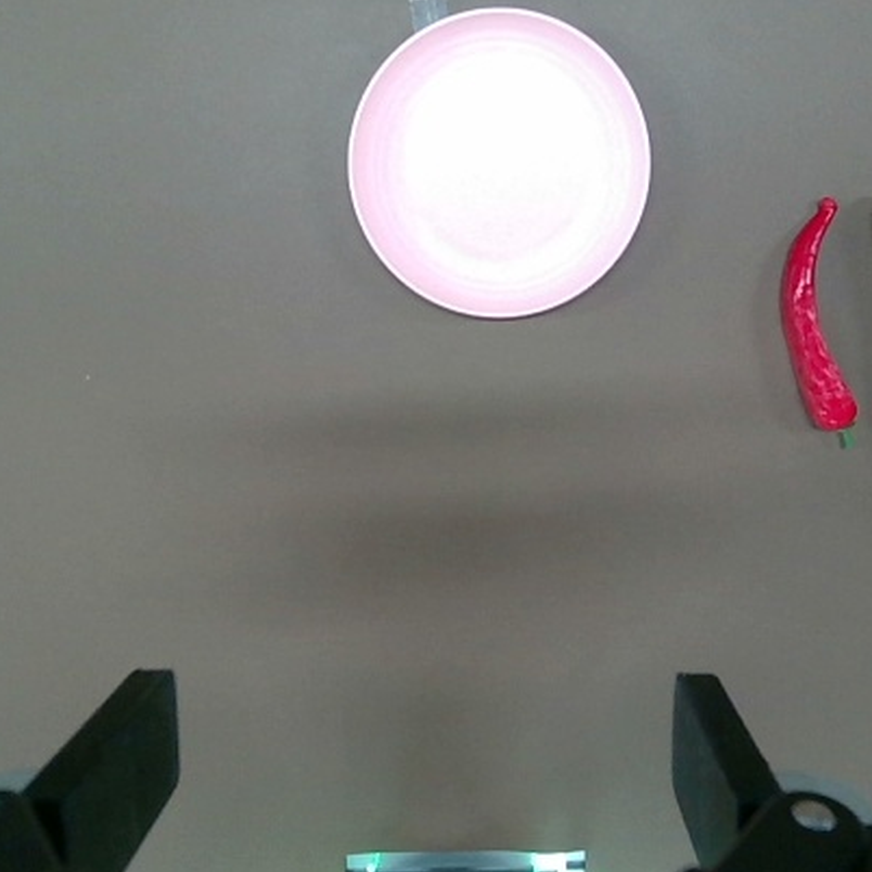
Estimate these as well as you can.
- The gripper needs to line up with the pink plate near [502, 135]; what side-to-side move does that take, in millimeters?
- right: 23 millimeters
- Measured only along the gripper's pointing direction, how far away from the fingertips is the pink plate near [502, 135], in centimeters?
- 40.8 centimeters
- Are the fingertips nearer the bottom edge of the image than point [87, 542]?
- yes
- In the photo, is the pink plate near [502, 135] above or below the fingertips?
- above
